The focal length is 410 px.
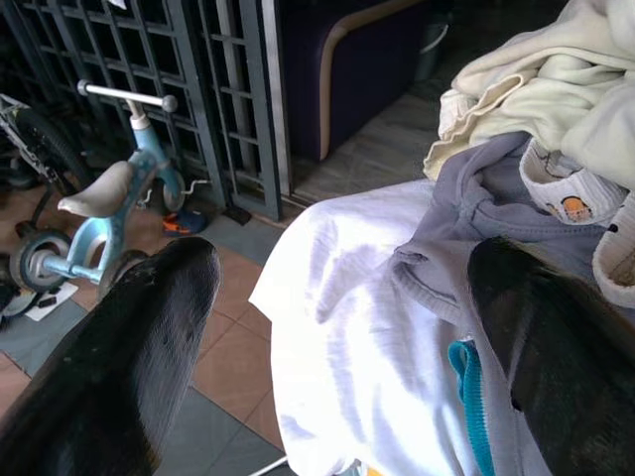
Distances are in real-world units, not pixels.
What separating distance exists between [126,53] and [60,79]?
46.3 cm

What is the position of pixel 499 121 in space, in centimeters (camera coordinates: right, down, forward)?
(10.0, -6.5, 22.5)

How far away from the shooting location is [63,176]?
47.46 inches

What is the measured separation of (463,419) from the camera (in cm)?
18.5

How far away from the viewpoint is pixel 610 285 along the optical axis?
0.153 meters

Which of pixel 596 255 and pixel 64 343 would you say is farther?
pixel 596 255

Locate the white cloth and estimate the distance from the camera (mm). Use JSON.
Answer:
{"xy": [347, 328], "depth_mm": 253}

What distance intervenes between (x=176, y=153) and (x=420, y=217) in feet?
3.641

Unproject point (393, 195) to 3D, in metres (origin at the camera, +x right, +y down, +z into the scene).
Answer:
(0.061, -0.034, 0.339)

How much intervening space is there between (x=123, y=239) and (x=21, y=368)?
0.378 m

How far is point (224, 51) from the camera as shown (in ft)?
3.318

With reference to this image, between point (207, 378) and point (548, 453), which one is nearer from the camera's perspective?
point (548, 453)

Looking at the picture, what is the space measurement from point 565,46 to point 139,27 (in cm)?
113.1

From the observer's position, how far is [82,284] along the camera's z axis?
3.687 feet

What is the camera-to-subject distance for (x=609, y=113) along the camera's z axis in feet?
0.516

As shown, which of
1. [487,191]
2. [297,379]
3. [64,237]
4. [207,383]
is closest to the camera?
[487,191]

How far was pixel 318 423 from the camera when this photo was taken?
0.256 m

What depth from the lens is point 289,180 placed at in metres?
1.269
